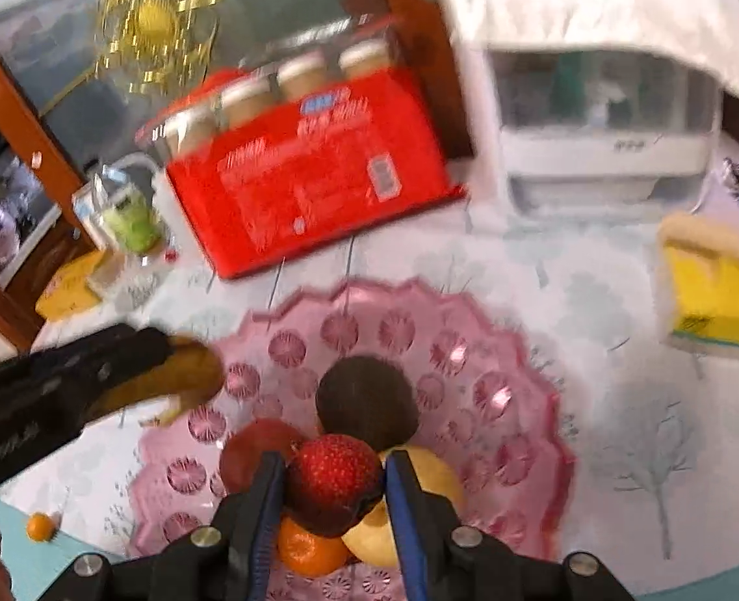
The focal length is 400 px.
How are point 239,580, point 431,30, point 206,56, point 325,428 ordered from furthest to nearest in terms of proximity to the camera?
point 206,56 → point 431,30 → point 325,428 → point 239,580

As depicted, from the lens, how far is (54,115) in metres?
0.480

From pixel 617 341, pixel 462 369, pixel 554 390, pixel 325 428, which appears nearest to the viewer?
pixel 554 390

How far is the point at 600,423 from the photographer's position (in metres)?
0.235

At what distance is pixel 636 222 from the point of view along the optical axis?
35.0cm

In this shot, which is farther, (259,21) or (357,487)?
(259,21)

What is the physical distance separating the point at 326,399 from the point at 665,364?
260mm

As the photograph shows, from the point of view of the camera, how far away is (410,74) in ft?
1.272

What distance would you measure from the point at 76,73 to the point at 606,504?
836 millimetres

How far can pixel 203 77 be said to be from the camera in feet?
1.542

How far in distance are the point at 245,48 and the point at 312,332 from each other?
0.422 meters

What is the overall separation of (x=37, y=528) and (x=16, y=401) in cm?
36.0

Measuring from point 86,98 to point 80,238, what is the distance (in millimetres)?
1188

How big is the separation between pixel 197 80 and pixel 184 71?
0.025m

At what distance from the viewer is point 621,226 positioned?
35.4 cm

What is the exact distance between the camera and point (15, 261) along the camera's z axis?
103.9cm

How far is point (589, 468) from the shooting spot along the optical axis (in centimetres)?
21.6

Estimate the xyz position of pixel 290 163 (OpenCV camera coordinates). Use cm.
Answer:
(-7.7, -14.1, 38.2)

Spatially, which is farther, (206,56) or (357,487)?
(206,56)

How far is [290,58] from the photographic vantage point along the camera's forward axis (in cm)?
36.8

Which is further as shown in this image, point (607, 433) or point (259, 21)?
point (259, 21)

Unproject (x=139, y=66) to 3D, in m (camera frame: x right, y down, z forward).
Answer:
(-0.325, -0.366, 0.445)

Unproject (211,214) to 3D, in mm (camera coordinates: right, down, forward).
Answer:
(-166, -97, 397)
